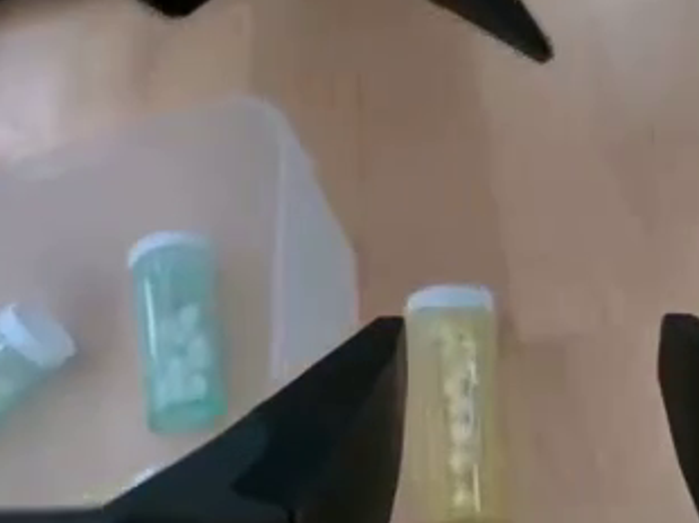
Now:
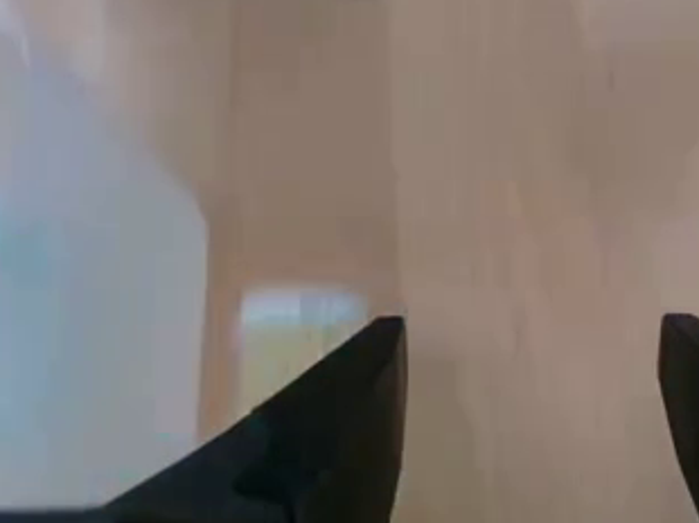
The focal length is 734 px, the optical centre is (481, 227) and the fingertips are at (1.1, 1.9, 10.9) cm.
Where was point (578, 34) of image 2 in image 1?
[625, 105]
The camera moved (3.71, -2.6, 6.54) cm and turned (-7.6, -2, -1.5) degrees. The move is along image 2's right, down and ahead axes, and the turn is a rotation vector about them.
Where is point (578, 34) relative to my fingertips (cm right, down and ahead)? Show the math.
Match in image 1: (625, 105)
Lens distortion: small
Corrected for the turn = (625, 105) rotated by (7.6, 2, 1.5) degrees = (661, 5)
Parallax in x = 661 − 578 = 83 px
Pixels from centre = 661 − 481 = 180 px
Depth = (focal length × move right − pixels from centre × move ahead) ÷ parallax = (734 × 3.71 − 180 × 6.54) ÷ 83 = (2723.14 − 1177.2) ÷ 83 = 1545.94 ÷ 83 = 18.6 cm
Right of the camera = (x − centre x) × depth ÷ focal length = (578 − 481) × 18.6 ÷ 734 = 2.5 cm
Down from the camera = (y − centre y) × depth ÷ focal length = (34 − 227) × 18.6 ÷ 734 = -4.9 cm
Offset = (right, down, depth) − fingertips = (2.5, -4.9, 18.6) − (1.1, 1.9, 10.9) = (1.4, -6.8, 7.7) cm
Is that point where the fingertips would close? no
